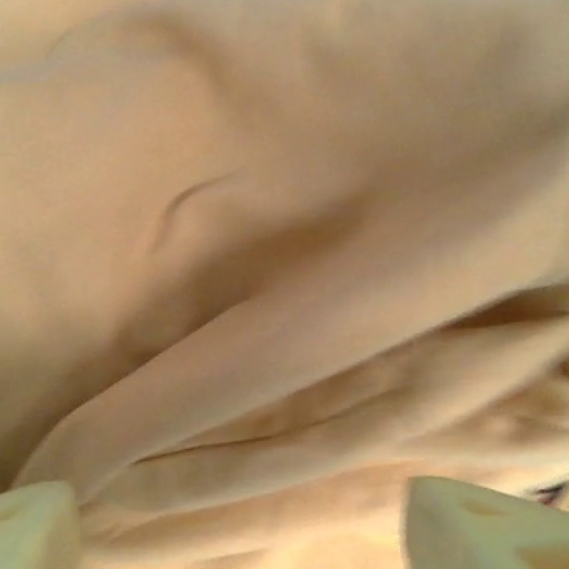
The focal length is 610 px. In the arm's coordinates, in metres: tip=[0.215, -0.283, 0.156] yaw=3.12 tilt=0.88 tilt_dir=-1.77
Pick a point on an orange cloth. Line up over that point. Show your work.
Orange cloth: pixel (233, 250)
Spot straight below the gripper: (168, 527)
Gap right in the image ≈ 0.017 m
Gap up in the image ≈ 0.086 m
Image right, in the arm's axes = (cos(yaw), sin(yaw)) = (cos(3.12), sin(3.12)) = (-1.000, 0.022)
Image up, in the arm's axes = (-sin(yaw), cos(yaw)) = (-0.022, -1.000)
Move = gap right × image right + gap up × image up = 0.017 × (-1.000, 0.022) + 0.086 × (-0.022, -1.000) = (-0.019, -0.086) m
Goal = tip + move = (0.215, -0.283) + (-0.019, -0.086) = (0.196, -0.369) m
Length of the move = √((-0.019)² + (-0.086)²) = 0.088 m
Already lined up (within 0.02 m)? 0.088 ≥ 0.02, so no
